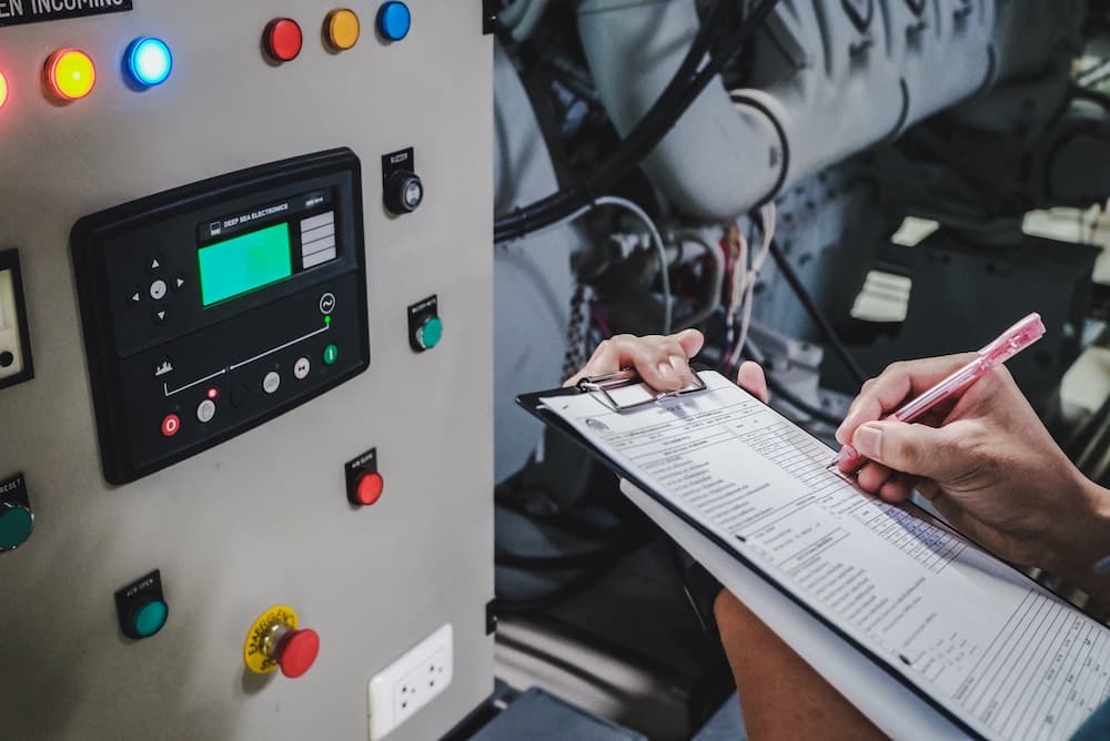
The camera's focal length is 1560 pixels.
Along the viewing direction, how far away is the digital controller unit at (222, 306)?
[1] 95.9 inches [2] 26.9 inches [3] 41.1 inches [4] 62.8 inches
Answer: 3
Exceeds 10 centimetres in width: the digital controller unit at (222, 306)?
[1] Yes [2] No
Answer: 1
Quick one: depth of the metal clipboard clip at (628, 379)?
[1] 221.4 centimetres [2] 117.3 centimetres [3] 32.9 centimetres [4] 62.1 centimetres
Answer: 2
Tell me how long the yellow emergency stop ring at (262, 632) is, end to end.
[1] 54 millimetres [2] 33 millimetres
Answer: 1
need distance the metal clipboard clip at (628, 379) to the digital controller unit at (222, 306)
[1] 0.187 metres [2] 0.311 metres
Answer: 2
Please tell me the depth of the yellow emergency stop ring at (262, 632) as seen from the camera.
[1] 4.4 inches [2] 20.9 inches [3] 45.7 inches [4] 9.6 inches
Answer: 3
